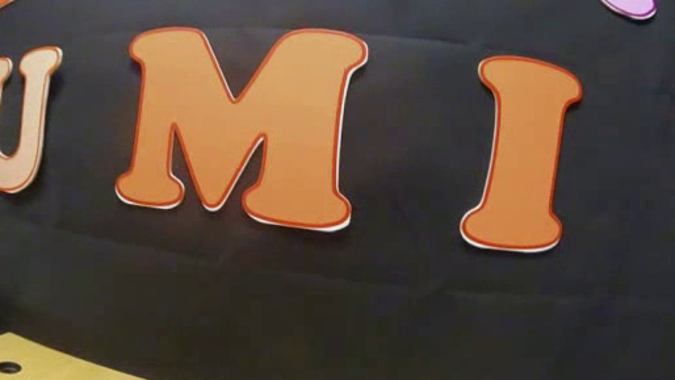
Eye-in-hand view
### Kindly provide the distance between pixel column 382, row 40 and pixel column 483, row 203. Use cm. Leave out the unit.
27.9

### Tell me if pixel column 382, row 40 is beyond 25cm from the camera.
Yes

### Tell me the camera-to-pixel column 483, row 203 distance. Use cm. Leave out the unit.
54.2

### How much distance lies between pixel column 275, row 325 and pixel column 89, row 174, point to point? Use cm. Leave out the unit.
39.6

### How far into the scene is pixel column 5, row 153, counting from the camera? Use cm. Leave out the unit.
58.7

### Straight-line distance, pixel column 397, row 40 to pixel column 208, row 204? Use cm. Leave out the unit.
36.7

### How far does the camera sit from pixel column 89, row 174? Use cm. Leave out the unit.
58.1

